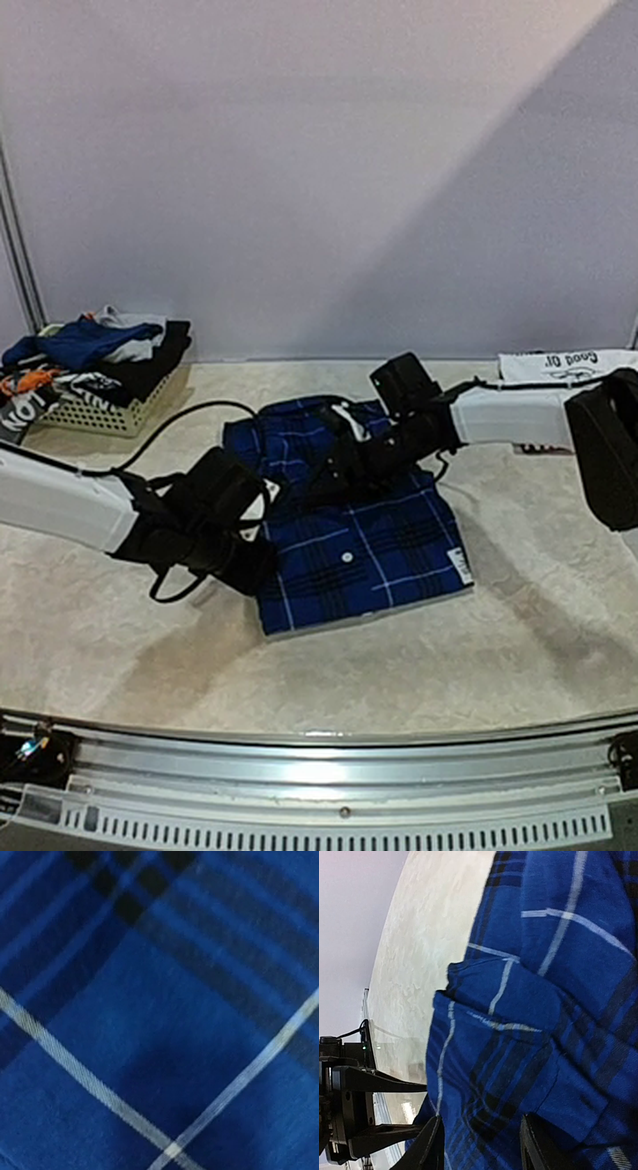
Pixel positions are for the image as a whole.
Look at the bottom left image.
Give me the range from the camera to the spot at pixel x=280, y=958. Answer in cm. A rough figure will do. 9 centimetres
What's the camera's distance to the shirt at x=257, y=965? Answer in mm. 86 millimetres
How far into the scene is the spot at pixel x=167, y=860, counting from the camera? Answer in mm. 91 millimetres
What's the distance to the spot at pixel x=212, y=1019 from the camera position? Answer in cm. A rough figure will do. 9 centimetres
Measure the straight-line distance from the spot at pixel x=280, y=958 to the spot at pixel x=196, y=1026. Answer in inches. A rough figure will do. 1 inch
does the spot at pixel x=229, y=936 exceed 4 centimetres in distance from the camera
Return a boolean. true
